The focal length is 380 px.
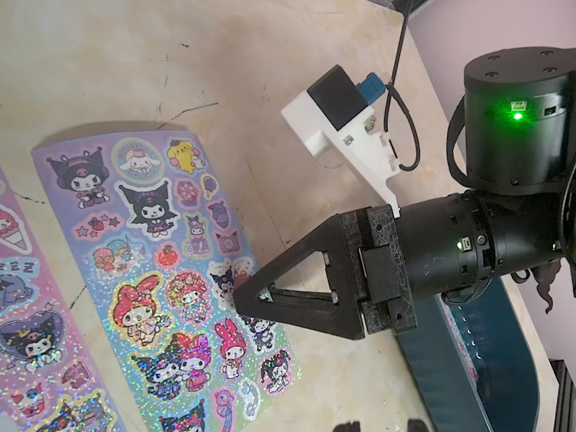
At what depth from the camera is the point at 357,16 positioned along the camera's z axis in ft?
1.733

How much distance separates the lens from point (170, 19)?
1.011 ft

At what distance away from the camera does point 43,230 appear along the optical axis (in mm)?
211

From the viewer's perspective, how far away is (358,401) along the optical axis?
29.6 centimetres

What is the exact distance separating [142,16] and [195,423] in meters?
0.248

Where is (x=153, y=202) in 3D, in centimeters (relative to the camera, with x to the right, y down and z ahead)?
(-7.5, -0.7, 24.9)

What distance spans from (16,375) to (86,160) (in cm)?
10.3

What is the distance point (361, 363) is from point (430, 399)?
8.3 centimetres

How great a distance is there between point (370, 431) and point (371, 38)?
47.0 centimetres

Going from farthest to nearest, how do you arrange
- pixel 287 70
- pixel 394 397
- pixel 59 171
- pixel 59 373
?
pixel 287 70
pixel 394 397
pixel 59 171
pixel 59 373

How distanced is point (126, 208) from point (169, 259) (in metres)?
0.035

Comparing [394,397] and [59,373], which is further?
[394,397]

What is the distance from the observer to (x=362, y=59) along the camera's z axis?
1.627 feet

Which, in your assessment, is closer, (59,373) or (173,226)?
(59,373)

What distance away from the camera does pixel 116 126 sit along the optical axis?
252 millimetres

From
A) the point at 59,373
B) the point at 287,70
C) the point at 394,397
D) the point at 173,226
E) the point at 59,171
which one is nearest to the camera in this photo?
the point at 59,373

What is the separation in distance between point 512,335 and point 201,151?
1.288 ft

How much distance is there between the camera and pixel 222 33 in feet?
1.110

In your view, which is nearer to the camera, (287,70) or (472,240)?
(472,240)

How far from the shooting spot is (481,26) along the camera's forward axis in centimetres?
63.0

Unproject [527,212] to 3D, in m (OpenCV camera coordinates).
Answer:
(0.140, -0.003, 0.196)

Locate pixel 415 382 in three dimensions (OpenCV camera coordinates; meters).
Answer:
(0.127, 0.154, 0.349)

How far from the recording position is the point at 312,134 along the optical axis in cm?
22.5
